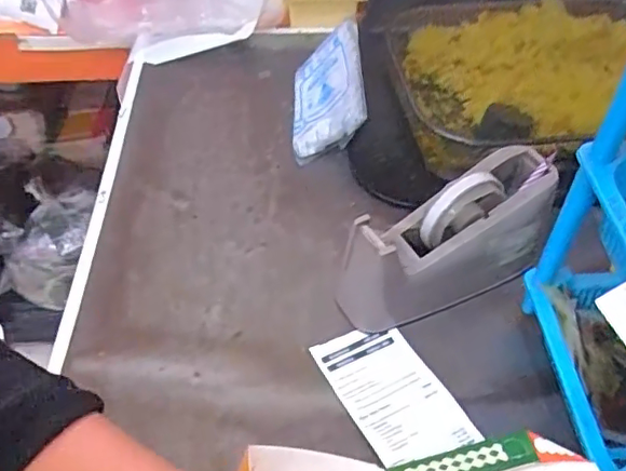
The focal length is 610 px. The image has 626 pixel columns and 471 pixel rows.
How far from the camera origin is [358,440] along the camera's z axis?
1.532ft

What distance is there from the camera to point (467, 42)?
0.78 meters

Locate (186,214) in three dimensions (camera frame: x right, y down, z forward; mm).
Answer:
(-130, -22, 623)

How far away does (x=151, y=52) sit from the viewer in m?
0.80

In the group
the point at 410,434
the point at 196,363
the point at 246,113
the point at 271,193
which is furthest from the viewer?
the point at 246,113

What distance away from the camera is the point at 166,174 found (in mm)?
661

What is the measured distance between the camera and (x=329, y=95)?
2.324 ft

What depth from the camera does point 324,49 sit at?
76.0cm

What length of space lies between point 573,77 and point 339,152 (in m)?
0.28

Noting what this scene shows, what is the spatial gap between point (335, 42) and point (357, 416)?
47.0 centimetres

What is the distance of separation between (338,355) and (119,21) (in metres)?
0.56

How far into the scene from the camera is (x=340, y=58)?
725 mm

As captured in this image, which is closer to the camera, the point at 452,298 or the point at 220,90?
the point at 452,298

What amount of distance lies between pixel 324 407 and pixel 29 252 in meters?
0.98

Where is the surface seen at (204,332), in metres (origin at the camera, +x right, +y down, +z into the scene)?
(-0.095, 0.085, 0.533)

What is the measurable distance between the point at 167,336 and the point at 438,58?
0.48 meters

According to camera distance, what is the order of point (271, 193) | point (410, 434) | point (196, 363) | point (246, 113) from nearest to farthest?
point (410, 434) < point (196, 363) < point (271, 193) < point (246, 113)

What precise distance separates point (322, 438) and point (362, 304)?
0.12m

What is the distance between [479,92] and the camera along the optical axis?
74.4 cm

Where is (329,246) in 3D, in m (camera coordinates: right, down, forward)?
(0.017, 0.011, 0.603)

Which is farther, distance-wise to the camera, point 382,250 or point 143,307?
point 143,307

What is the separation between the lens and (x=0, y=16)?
2.814 ft

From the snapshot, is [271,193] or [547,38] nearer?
[271,193]
